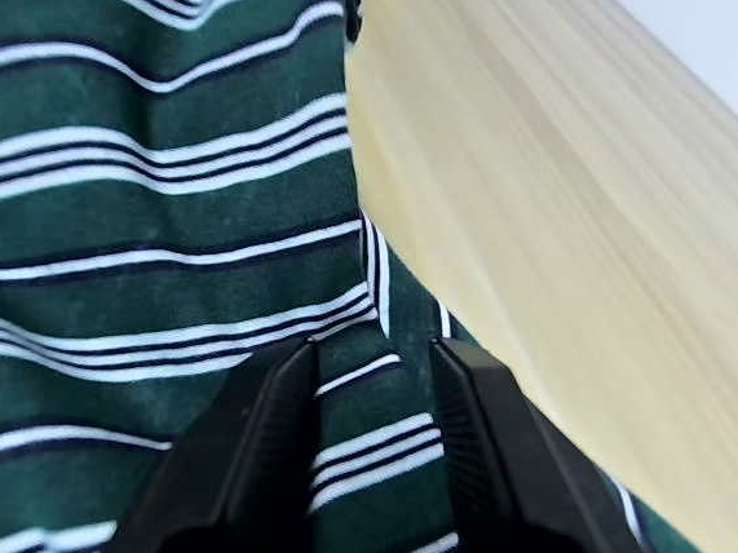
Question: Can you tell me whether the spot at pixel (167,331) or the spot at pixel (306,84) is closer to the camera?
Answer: The spot at pixel (167,331)

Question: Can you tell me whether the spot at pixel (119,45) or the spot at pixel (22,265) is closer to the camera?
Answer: The spot at pixel (22,265)

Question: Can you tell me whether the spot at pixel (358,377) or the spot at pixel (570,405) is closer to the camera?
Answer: The spot at pixel (358,377)

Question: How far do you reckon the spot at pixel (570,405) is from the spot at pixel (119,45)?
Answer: 171 millimetres

